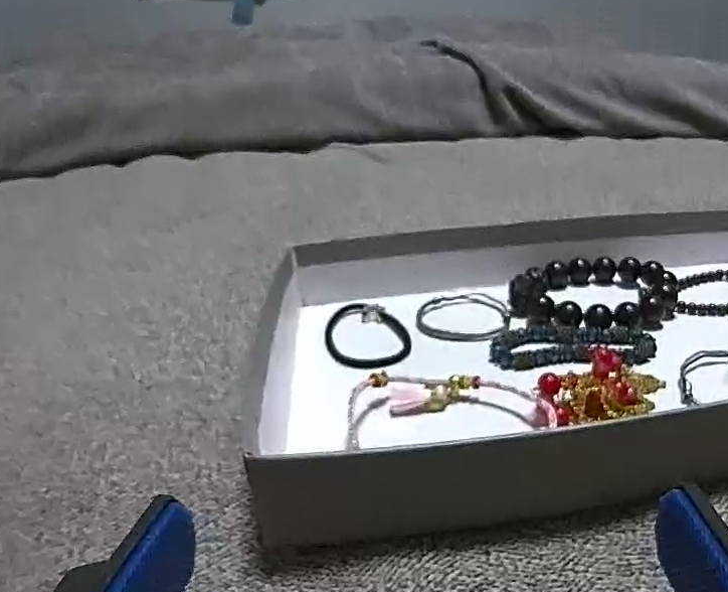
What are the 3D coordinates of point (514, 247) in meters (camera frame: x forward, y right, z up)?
(0.344, 0.085, 0.028)

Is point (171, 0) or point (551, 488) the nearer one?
point (551, 488)

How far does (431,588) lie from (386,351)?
14.2 centimetres

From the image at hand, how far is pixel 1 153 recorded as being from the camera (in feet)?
2.463

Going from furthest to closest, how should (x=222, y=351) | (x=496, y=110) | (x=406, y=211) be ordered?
(x=496, y=110) > (x=406, y=211) > (x=222, y=351)

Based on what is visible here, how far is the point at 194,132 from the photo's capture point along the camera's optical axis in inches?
29.12

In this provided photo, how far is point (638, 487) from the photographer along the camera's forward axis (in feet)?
0.577

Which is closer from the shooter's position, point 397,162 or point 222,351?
point 222,351

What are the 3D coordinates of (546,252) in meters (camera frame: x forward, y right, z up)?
(0.345, 0.104, 0.026)

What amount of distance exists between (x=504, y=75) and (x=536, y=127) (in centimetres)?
7.8

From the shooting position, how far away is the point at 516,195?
1.674ft

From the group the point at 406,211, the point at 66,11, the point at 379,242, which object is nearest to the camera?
the point at 379,242

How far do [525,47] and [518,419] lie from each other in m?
0.704

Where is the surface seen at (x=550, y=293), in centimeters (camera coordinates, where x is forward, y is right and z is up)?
(33.4, 10.3, 0.2)

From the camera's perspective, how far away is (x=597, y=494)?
176 mm

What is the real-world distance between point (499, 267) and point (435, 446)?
20.0cm

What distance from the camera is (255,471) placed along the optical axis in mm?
167

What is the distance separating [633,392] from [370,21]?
1.198 meters

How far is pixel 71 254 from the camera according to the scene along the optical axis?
45.8 cm

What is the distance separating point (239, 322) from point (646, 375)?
207 mm

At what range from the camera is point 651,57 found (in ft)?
2.575

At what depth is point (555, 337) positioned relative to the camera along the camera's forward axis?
283 millimetres
